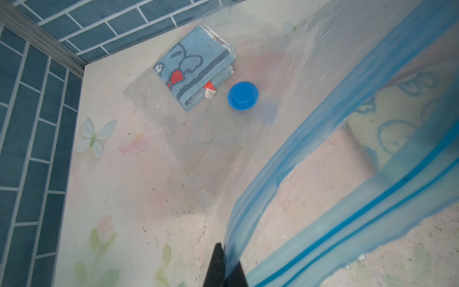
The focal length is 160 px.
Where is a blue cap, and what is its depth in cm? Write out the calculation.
Position in the image: (243, 94)
Edge pixels: (227, 96), (258, 96)
Size in pixels = 258 − 227 = 31 px
Physical size ≈ 5.5 cm
Depth = focal length × physical size ÷ size in pixels = 160 × 5.5 ÷ 31 = 28.4 cm
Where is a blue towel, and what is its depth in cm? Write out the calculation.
Position in the image: (198, 61)
Edge pixels: (169, 87), (225, 41)
Size in pixels = √((225 − 169)² + (87 − 41)²) = 72 px
Physical size ≈ 14.9 cm
Depth = focal length × physical size ÷ size in pixels = 160 × 14.9 ÷ 72 = 33.1 cm
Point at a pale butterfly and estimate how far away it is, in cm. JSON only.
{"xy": [91, 140], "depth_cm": 36.6}
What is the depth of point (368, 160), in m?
0.221
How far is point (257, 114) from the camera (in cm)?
27.9
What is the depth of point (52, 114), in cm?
40.4
